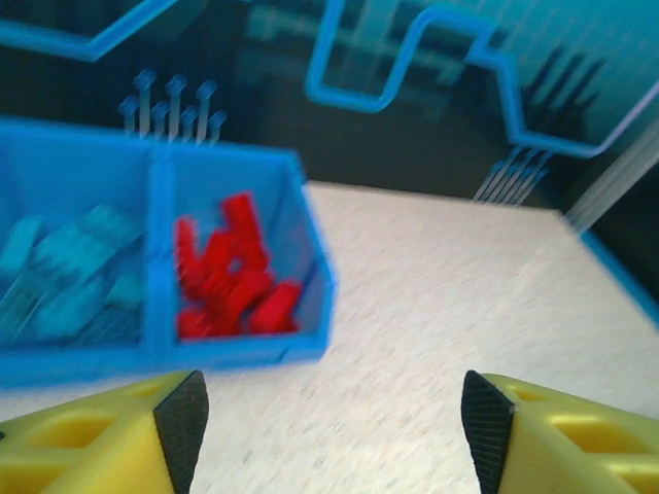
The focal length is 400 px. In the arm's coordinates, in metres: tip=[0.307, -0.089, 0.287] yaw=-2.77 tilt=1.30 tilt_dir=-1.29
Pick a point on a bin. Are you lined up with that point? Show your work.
Bin: at (238, 356)
Going straight down, the gripper lands: below the image
Error right in the image: about -0.014 m
Error up in the image: about 0.148 m
Image right, in the arm's axes = (cos(yaw), sin(yaw)) = (cos(-2.77), sin(-2.77)) = (-0.932, -0.363)
Image up, in the arm's axes = (-sin(yaw), cos(yaw)) = (0.363, -0.932)
Move = error right * image right + error up * image up = -0.014 * (-0.932, -0.363) + 0.148 * (0.363, -0.932) = (0.067, -0.133) m
Target = tip + move = (0.307, -0.089) + (0.067, -0.133) = (0.374, -0.222) m
Distance to move = sqrt(0.067^2 + (-0.133)^2) = 0.149 m
Lined up (within 0.02 m)? 0.149 >= 0.02, so no
